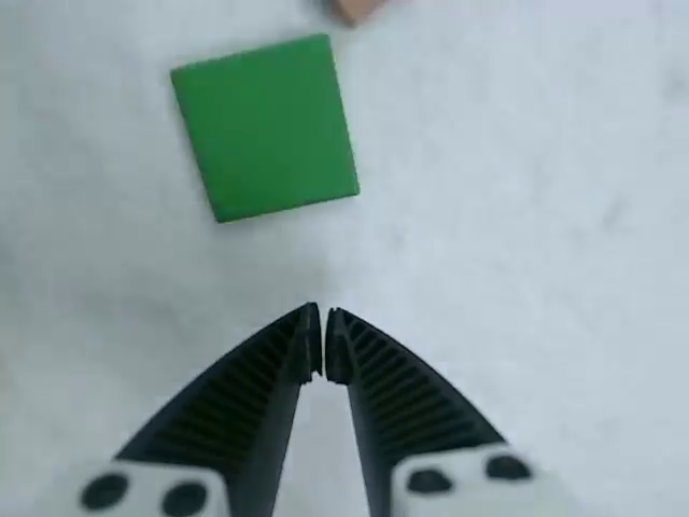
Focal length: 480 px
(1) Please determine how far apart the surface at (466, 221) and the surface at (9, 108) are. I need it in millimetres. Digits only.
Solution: 116
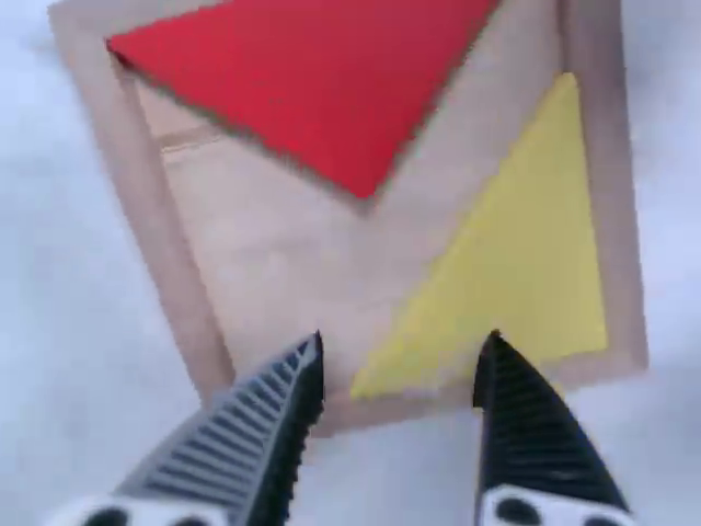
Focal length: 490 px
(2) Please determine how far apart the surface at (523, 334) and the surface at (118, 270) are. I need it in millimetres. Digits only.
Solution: 113
